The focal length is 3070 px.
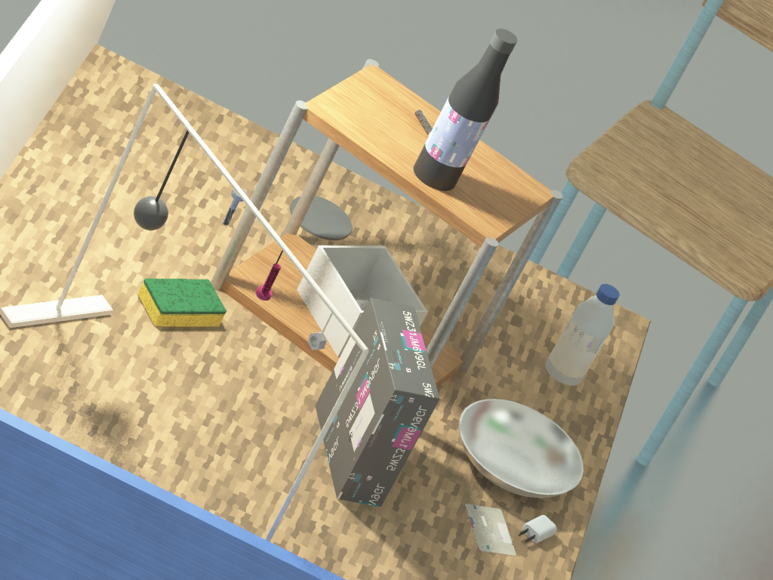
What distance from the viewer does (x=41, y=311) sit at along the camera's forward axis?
395.8 cm

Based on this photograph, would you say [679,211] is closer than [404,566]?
No

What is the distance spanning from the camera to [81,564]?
3623 millimetres

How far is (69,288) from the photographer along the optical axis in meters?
3.957

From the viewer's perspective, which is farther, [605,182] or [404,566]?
[605,182]

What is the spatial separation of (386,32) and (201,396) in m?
2.921

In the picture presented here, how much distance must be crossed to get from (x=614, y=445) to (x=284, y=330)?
1.907m

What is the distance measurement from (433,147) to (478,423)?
417 millimetres

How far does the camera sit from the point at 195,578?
11.789 ft

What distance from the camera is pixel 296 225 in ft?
14.092

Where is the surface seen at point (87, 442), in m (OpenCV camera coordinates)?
(-0.371, 0.190, 3.814)

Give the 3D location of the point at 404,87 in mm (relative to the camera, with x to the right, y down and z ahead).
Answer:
(24, -272, 4130)

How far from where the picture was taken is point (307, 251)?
4288mm

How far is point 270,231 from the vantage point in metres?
3.629

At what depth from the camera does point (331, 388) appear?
4011mm

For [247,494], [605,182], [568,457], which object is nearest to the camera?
[247,494]

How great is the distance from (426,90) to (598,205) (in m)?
0.646
